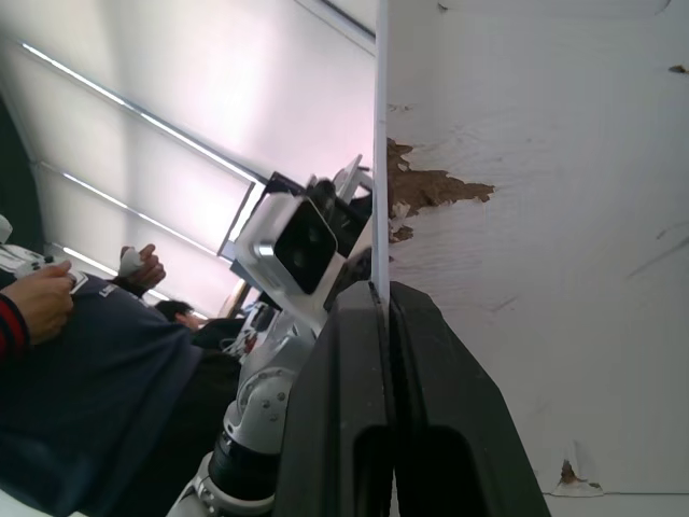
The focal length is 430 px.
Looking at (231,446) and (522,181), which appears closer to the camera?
(522,181)

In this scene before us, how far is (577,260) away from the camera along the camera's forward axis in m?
0.125

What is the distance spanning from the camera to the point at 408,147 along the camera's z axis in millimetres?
132

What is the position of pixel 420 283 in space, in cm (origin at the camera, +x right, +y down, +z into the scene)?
(2.2, 0.7, 11.5)

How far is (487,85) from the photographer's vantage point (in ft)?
0.476

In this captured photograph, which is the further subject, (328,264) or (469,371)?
(328,264)

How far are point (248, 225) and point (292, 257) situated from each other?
0.031 meters

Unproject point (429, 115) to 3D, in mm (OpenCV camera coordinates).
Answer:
(29, -46, 137)

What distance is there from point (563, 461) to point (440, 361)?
2.50 inches

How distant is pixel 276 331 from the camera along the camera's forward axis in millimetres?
293

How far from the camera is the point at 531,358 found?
114 millimetres

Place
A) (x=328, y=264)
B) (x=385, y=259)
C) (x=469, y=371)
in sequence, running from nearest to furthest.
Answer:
(x=469, y=371)
(x=385, y=259)
(x=328, y=264)

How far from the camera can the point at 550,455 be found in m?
0.105

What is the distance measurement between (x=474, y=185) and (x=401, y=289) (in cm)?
5.9

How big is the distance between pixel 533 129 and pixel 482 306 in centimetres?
6.6

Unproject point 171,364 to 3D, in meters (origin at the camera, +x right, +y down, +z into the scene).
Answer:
(-0.368, 0.236, 0.932)

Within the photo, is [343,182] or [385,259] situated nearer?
[385,259]

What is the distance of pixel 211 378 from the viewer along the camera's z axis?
3.085 feet

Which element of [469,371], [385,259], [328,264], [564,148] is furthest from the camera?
[328,264]

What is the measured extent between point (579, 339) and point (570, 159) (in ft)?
0.191

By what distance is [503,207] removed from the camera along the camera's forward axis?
129 mm

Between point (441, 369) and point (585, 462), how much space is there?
0.069m

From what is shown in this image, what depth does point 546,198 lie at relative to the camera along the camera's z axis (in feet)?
0.431
